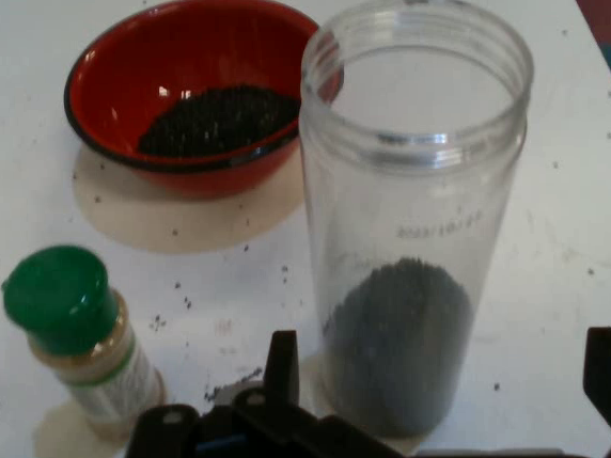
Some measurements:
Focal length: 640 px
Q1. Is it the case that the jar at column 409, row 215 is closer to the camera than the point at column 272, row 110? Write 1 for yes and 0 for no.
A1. 1

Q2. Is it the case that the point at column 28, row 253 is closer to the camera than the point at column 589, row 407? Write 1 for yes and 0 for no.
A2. 0

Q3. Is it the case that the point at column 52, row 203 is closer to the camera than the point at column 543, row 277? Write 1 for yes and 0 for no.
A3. 0

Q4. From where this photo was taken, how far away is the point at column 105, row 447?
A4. That's 30.0 cm.

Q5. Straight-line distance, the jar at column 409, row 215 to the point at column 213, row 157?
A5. Estimated: 16.9 cm.

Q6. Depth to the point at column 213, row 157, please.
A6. Around 32.5 cm.

